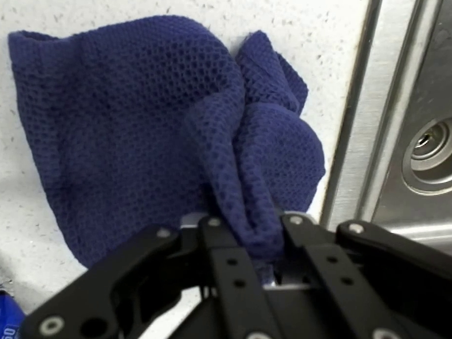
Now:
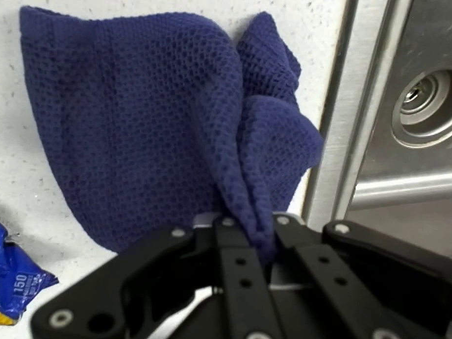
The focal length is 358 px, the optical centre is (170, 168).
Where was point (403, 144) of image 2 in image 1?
[414, 191]
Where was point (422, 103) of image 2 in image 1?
[433, 149]
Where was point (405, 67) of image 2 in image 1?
[416, 114]
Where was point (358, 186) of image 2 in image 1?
hidden
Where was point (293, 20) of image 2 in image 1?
[302, 72]
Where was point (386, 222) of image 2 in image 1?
hidden
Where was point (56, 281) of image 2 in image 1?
hidden
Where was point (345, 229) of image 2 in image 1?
on the gripper
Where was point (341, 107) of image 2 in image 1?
[352, 159]
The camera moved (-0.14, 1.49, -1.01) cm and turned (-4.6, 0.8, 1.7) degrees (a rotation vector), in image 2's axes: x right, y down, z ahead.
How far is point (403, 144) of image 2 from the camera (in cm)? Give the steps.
Match in image 1: (414, 191)
Lens distortion: small
Corrected for the turn = (414, 191) rotated by (4.6, -0.8, -1.7) degrees = (407, 155)
Disparity in y = 155 - 144 = 11 px
Pixels from centre = 155 - 168 = -13 px
Depth = (focal length * move down - pixels from centre * move ahead) / disparity = (358 * 1.49 - (-13) * (-1.01)) / 11 = (533.42 - 13.13) / 11 = 520.29 / 11 = 47.3 cm
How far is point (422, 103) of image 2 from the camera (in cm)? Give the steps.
Match in image 1: (433, 149)
Lens distortion: small
Corrected for the turn = (433, 149) rotated by (4.6, -0.8, -1.7) degrees = (426, 113)
Disparity in y = 113 - 103 = 10 px
Pixels from centre = 113 - 168 = -55 px
Depth = (focal length * move down - pixels from centre * move ahead) / disparity = (358 * 1.49 - (-55) * (-1.01)) / 10 = (533.42 - 55.55) / 10 = 477.87 / 10 = 47.8 cm
